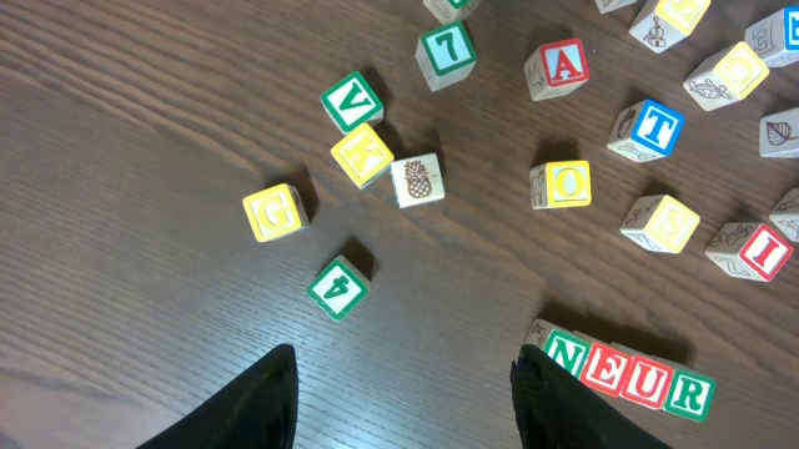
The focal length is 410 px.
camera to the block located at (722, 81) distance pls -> 27.2 cm.
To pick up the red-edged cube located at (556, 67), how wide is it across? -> 4.0 cm.
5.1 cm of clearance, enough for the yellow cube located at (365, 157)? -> Yes.
